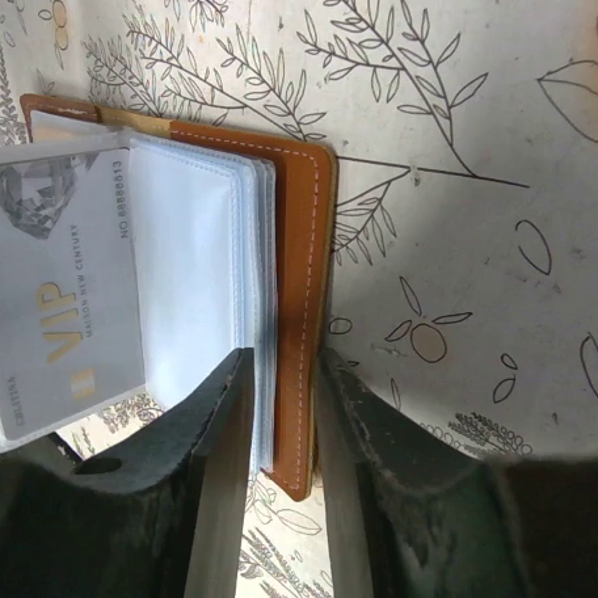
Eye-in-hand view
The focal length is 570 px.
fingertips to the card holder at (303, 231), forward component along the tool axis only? 17 mm
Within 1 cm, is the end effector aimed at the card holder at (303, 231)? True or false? false
